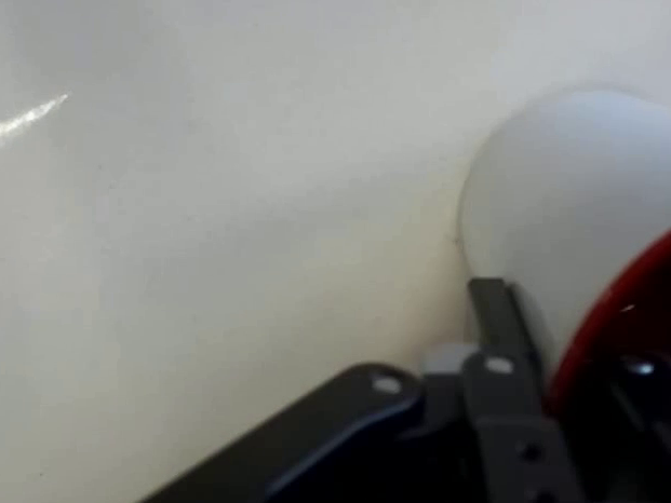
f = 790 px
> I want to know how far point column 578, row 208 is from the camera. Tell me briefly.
From where the picture was taken, point column 578, row 208 is about 146mm away.
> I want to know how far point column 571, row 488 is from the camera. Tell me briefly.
From where the picture was taken, point column 571, row 488 is about 90mm away.
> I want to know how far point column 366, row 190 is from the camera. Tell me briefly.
From where the picture was taken, point column 366, row 190 is about 230mm away.
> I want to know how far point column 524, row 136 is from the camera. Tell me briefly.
From where the picture was taken, point column 524, row 136 is about 203mm away.
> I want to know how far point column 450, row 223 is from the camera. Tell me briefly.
From where the picture was taken, point column 450, row 223 is about 236mm away.
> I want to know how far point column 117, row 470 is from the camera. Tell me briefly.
From where the picture was taken, point column 117, row 470 is about 262mm away.
